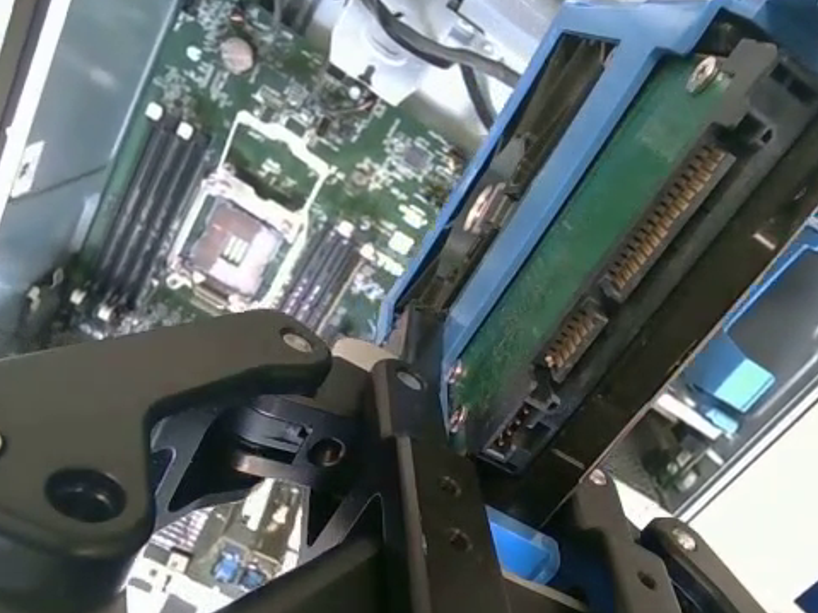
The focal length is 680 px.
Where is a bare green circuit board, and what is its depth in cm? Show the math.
Location: (656, 134)
Edge pixels: (475, 421), (700, 93)
Size in pixels = sqrt((700 - 475)**2 + (421 - 93)**2) = 398 px
True size ~ 6.3 cm
Depth = focal length * true size / size in pixels = 680 * 6.3 / 398 = 10.8 cm
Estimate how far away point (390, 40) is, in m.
0.343
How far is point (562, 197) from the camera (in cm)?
12.2
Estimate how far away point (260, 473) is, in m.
0.110
